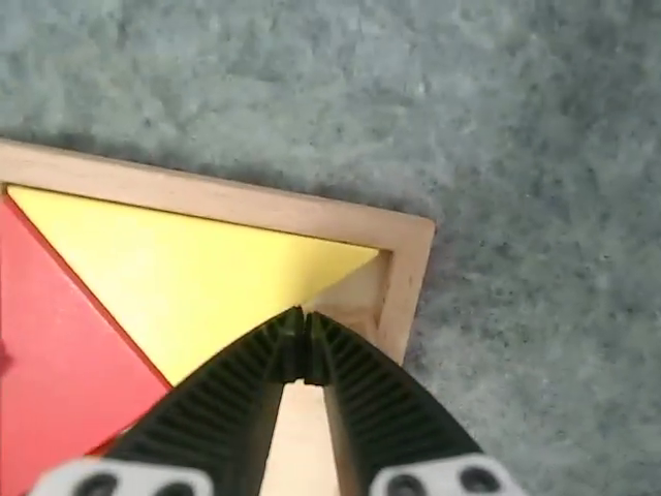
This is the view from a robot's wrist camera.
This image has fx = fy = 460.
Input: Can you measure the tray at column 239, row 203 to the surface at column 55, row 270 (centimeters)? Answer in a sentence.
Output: The tray at column 239, row 203 and the surface at column 55, row 270 sit about 5cm from each other.
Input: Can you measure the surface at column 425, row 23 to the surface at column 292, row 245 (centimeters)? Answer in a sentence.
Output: The surface at column 425, row 23 and the surface at column 292, row 245 sit about 7cm from each other.
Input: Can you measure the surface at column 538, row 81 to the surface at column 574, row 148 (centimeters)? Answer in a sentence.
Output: The surface at column 538, row 81 and the surface at column 574, row 148 sit about 2cm from each other.
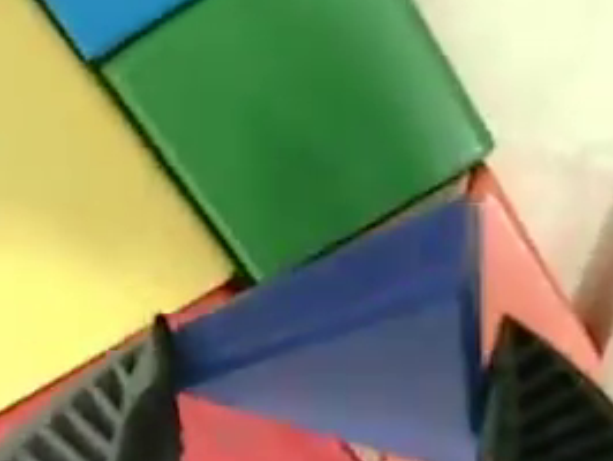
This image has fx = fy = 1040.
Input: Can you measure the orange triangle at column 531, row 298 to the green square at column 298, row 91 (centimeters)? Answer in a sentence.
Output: The orange triangle at column 531, row 298 and the green square at column 298, row 91 sit about 4cm from each other.
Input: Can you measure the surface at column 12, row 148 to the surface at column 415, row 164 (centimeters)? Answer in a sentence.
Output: The surface at column 12, row 148 and the surface at column 415, row 164 sit about 5cm from each other.
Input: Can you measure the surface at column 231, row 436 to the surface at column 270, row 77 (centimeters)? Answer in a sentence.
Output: The surface at column 231, row 436 and the surface at column 270, row 77 sit about 5cm from each other.
